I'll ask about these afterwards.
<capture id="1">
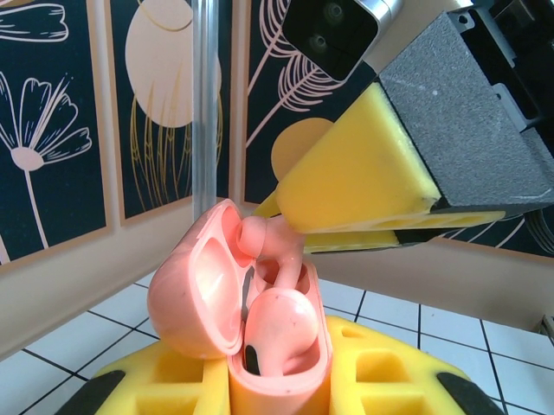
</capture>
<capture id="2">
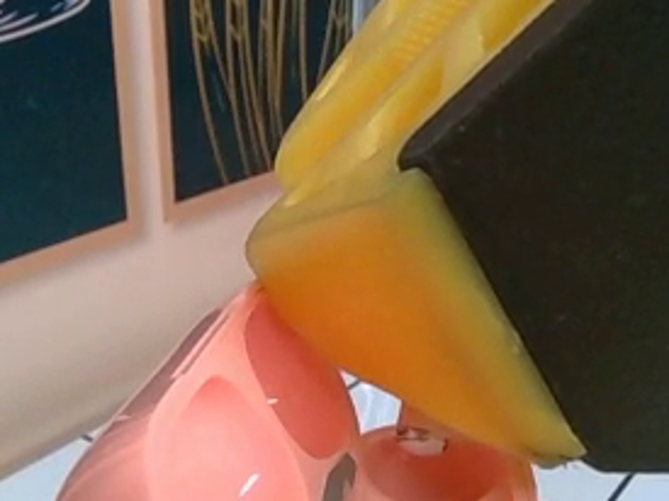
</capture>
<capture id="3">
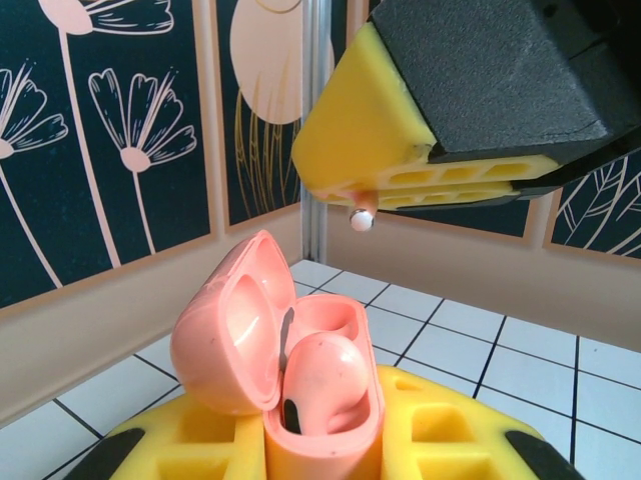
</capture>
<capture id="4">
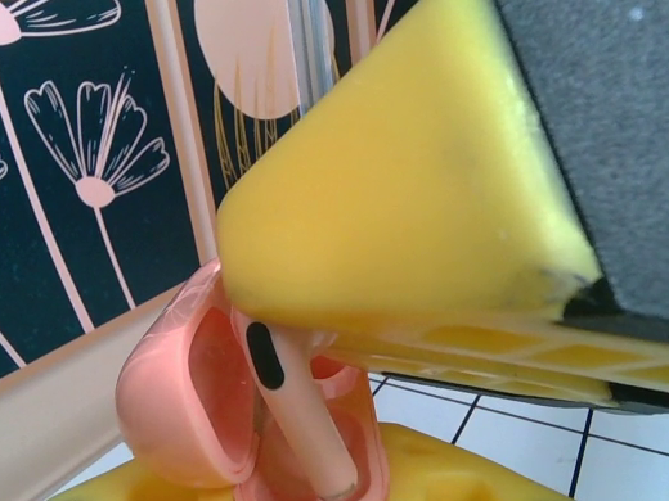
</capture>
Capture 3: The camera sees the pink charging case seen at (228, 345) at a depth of 0.07 meters.
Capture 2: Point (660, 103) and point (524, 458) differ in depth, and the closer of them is point (660, 103).
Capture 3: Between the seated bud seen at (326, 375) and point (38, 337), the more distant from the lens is point (38, 337).
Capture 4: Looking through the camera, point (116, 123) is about 0.51 meters away.
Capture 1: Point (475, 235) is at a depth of 0.63 meters.
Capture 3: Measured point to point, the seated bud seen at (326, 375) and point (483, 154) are 0.06 meters apart.
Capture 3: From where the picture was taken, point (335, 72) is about 0.09 meters away.
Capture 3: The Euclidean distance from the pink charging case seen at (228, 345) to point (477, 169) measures 0.07 meters.
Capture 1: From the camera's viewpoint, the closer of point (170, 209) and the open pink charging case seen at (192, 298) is the open pink charging case seen at (192, 298).
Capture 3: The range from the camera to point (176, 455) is 0.07 meters.
